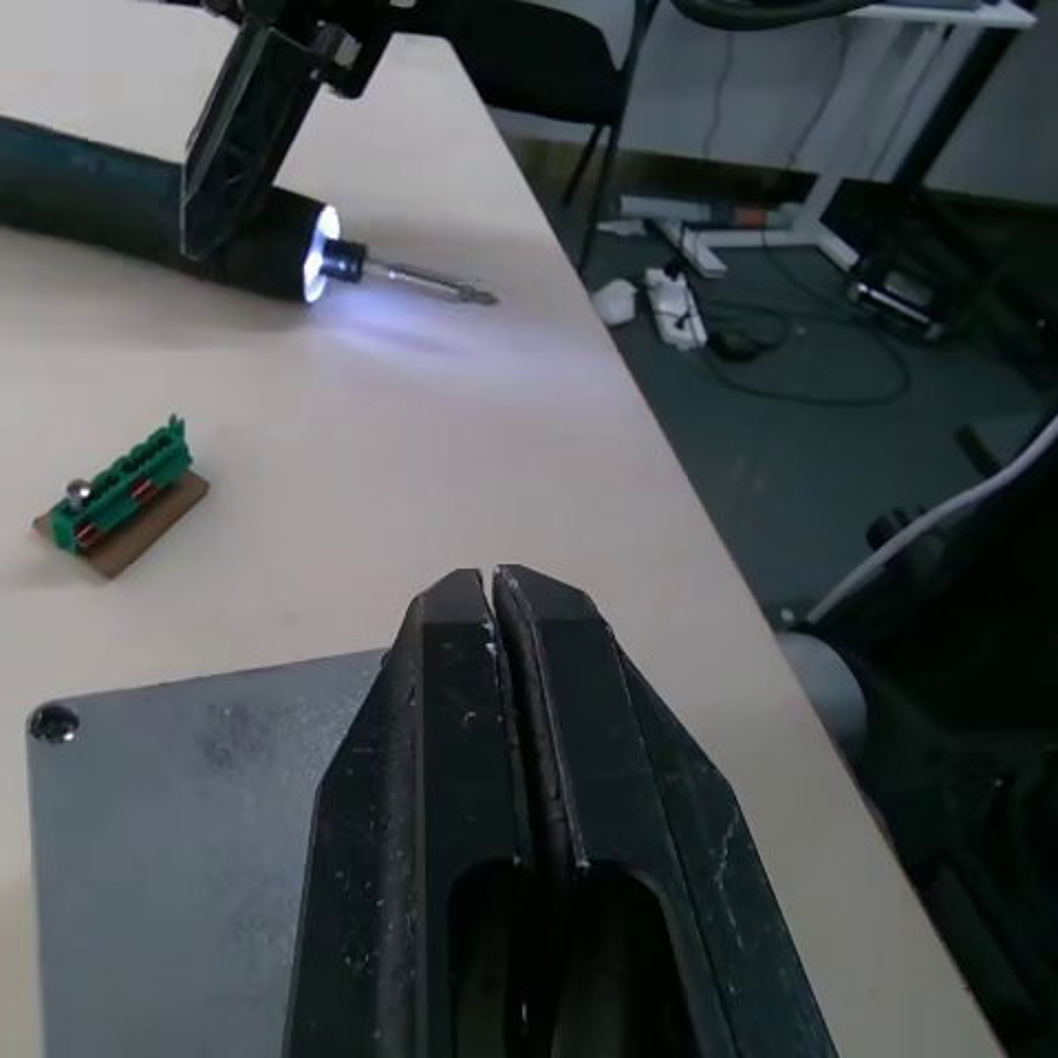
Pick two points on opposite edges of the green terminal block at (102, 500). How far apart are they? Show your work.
Real span ≈ 4.4 cm
Endpoints: (52, 536), (183, 443)
Span in pixels = √((183 - 52)² + (536 - 443)²) = 161 px
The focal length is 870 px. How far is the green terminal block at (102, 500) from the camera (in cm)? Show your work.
Distance = focal length · real span / span in pixels = 870 · 4.4 / 161 = 23.8 cm
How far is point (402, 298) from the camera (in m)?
0.347
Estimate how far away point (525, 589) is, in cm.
8.4
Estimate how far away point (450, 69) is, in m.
0.527
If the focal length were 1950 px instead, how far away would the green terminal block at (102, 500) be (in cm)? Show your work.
Distance = focal length · real span / span in pixels = 1950 · 4.4 / 161 = 53.3 cm
